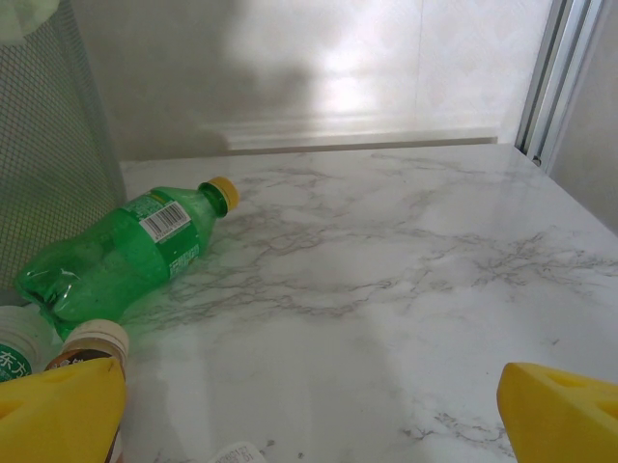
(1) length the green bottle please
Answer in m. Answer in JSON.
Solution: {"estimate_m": 0.154}
